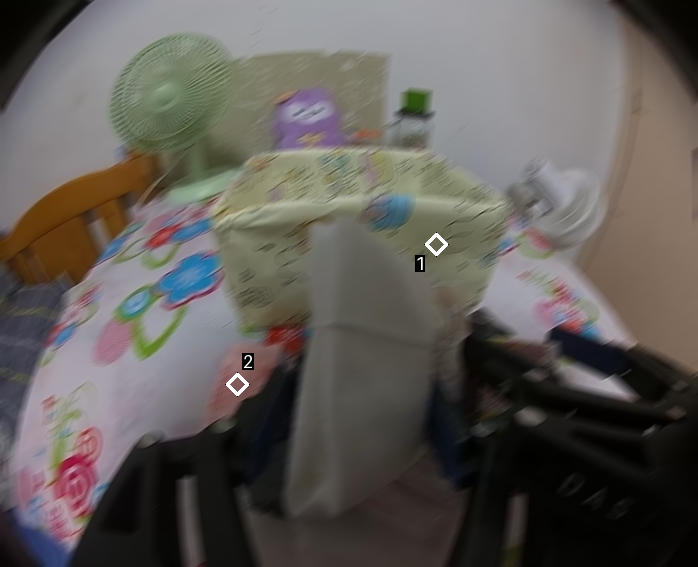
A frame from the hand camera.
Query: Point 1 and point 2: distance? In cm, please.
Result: ~15.5 cm
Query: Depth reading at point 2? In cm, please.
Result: ~15.3 cm
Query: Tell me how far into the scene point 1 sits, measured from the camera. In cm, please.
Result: ~16.3 cm
